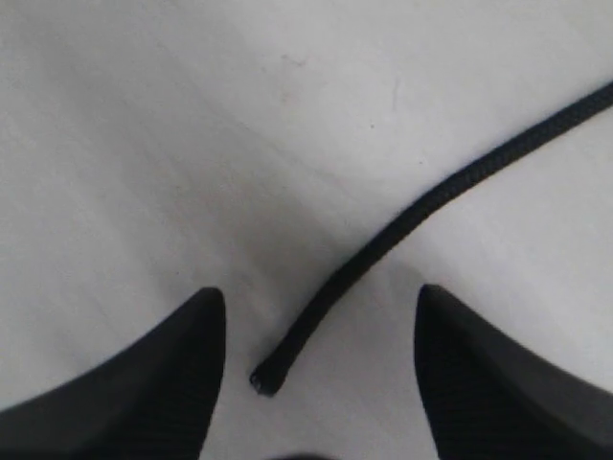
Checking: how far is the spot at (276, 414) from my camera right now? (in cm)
15.6 centimetres.
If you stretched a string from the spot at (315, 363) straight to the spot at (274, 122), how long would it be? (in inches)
3.2 inches.
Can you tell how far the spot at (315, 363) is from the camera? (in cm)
15.6 centimetres.
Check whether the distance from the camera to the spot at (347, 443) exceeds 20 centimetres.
Nope.
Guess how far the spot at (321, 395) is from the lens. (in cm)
15.5 centimetres.
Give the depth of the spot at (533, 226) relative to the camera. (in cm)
15.1 centimetres.
